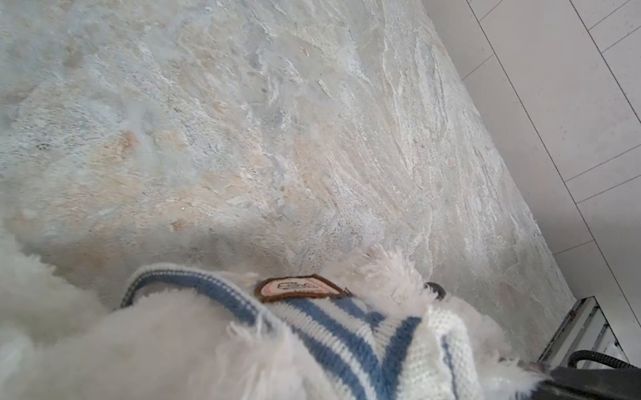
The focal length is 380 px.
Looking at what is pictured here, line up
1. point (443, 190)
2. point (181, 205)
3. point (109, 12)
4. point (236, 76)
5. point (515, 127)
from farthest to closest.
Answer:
1. point (515, 127)
2. point (443, 190)
3. point (236, 76)
4. point (109, 12)
5. point (181, 205)

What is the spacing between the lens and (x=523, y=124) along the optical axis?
2.096 feet

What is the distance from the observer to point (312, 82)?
405 mm

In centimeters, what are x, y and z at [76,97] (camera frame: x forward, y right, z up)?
(26.0, -15.6, 6.1)

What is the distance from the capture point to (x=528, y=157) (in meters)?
0.639

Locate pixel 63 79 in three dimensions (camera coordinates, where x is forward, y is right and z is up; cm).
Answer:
(25.9, -16.4, 7.2)

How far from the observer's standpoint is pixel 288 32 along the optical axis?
416 millimetres

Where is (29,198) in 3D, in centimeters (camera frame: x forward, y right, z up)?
(22.1, -15.9, 0.1)

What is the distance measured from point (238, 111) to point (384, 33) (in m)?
0.301

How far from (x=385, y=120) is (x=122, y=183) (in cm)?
29.8

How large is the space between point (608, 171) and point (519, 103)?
169 mm

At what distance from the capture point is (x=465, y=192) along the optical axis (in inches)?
19.59

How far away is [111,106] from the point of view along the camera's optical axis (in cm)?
27.0

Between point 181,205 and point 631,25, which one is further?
point 631,25

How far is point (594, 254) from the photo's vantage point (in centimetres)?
59.2

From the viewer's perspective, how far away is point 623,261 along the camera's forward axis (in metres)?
0.566

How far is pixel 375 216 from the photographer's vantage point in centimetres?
37.7

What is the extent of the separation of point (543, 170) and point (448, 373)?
62.7cm

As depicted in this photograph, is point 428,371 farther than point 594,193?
No

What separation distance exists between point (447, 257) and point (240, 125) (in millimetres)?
256

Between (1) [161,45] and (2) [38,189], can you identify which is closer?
(2) [38,189]

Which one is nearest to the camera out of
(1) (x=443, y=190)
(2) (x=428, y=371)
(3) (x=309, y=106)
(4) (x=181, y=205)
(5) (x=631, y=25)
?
(2) (x=428, y=371)

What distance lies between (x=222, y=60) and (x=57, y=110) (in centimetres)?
13.8
